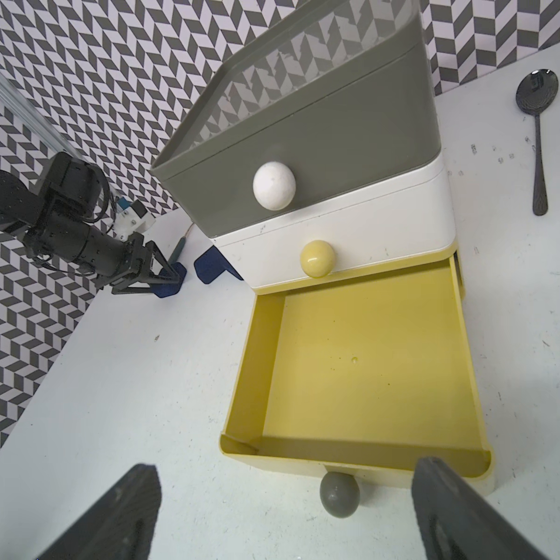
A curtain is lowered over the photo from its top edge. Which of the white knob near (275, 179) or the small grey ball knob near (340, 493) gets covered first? The white knob
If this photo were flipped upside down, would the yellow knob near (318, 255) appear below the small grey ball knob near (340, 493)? Yes
